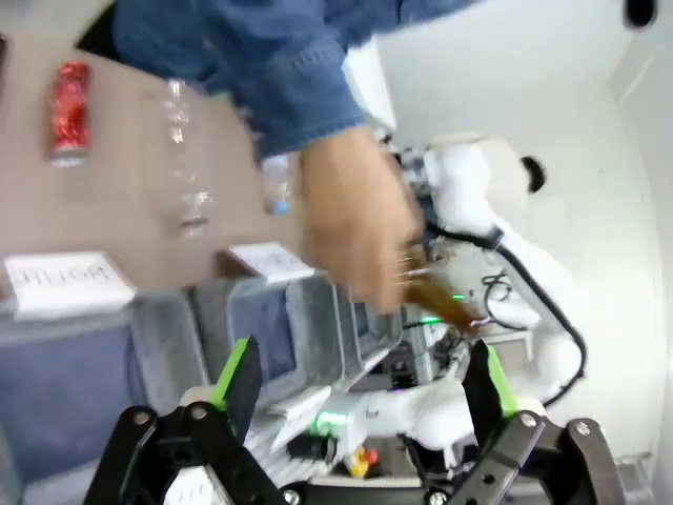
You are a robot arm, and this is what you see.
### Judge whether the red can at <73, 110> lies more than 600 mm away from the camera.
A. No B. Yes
A. No

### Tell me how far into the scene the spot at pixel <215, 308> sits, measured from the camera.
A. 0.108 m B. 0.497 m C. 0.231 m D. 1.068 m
B. 0.497 m

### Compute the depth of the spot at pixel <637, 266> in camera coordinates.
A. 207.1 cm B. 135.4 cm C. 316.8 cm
A. 207.1 cm

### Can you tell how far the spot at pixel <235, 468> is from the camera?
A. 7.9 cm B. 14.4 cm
A. 7.9 cm

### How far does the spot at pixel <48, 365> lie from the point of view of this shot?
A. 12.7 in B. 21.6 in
A. 12.7 in

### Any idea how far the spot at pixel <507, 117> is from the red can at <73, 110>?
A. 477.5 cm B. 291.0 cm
B. 291.0 cm

